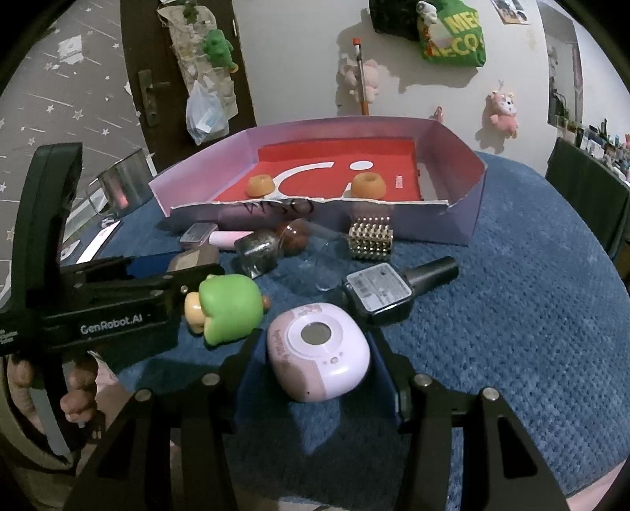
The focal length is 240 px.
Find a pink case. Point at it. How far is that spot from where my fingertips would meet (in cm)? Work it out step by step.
Where the fingertips would meet: at (318, 339), depth: about 12.9 cm
Pink case: at (319, 356), depth: about 9.6 cm
Ahead = object depth - fingertip depth = 9.6 - 12.9 = -3.3 cm
Right of the fingertips: about 0.0 cm
Down from the fingertips: about -0.2 cm
Total distance = sqrt(ahead^2 + right^2 + down^2) = sqrt((-3.3)^2 + 0.0^2 + (-0.2)^2) = 3.3 cm
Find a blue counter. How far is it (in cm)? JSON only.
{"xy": [512, 315], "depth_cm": 11.6}
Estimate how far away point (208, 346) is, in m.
0.136
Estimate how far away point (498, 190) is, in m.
0.236
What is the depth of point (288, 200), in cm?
17.1
